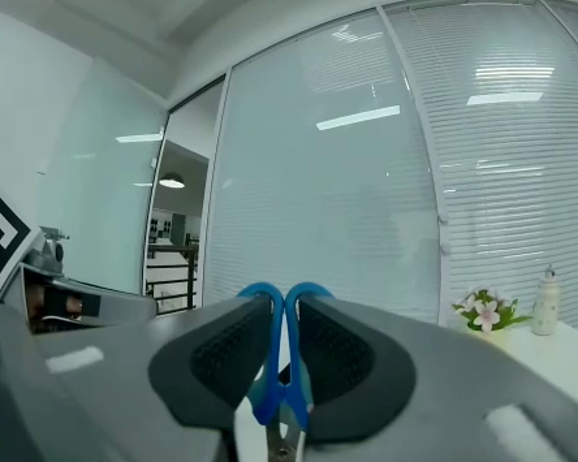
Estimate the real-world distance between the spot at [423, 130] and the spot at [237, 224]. 95 cm
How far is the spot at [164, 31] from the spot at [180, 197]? 302 cm
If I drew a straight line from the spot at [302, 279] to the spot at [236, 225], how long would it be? 45 cm
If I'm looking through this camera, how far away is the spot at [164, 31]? 143 cm
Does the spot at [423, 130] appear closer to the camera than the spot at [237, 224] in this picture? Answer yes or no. yes
